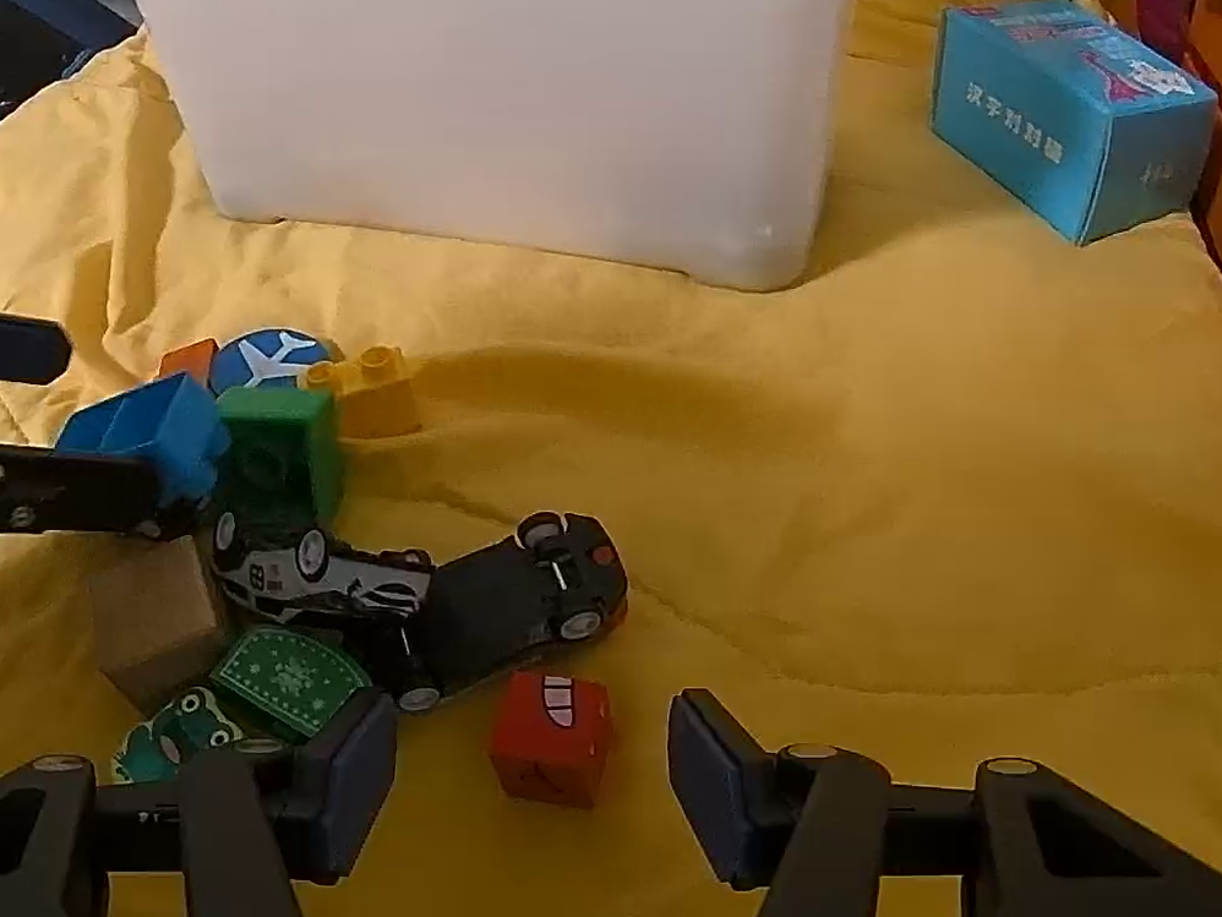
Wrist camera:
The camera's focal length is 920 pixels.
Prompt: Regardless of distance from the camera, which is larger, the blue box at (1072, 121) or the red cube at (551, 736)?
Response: the blue box

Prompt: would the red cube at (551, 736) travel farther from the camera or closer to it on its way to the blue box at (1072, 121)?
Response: farther

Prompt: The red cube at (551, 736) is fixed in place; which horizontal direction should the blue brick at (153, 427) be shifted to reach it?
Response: right

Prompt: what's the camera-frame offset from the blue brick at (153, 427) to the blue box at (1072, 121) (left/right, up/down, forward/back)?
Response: 0.293 m to the right, 0.124 m up, 0.074 m forward

